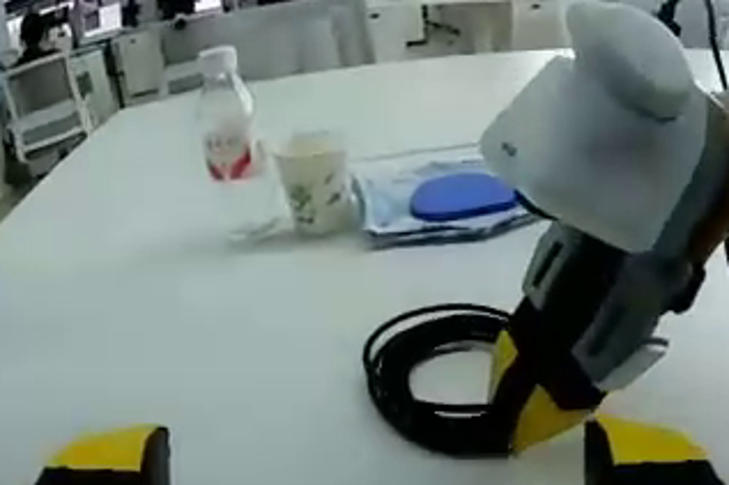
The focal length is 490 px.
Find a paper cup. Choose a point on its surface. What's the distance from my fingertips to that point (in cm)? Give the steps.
Where the fingertips would meet: at (368, 403), depth ≈ 12.4 cm
Paper cup: at (311, 157), depth ≈ 39.6 cm
Ahead = object depth - fingertip depth = 39.6 - 12.4 = 27.2 cm
Right of the fingertips ≈ -5.2 cm
Down from the fingertips ≈ -9.9 cm
Straight-line distance = √(ahead² + right² + down²) = √(27.2² + (-5.2)² + (-9.9)²) = 29.4 cm
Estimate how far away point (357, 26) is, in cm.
130.6
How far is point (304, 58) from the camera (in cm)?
129.8
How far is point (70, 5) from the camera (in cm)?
291.3
